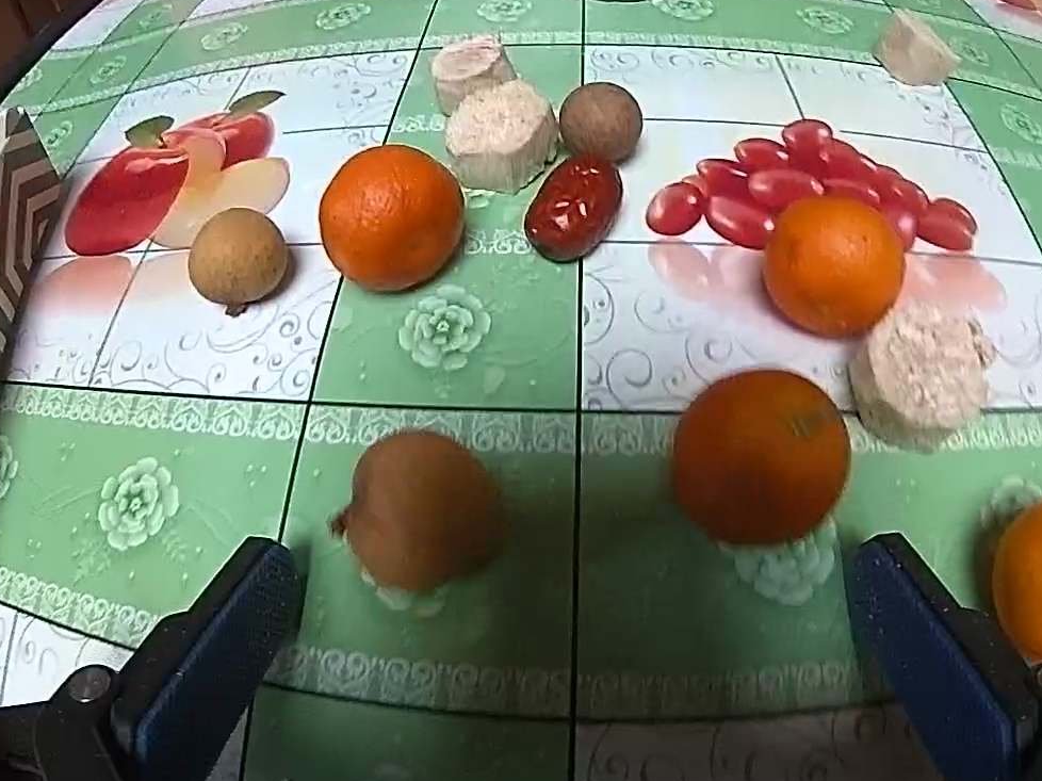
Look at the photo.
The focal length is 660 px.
1. Would you say the red date at (579, 201) is wider than 4 centimetres? Yes or no?
no
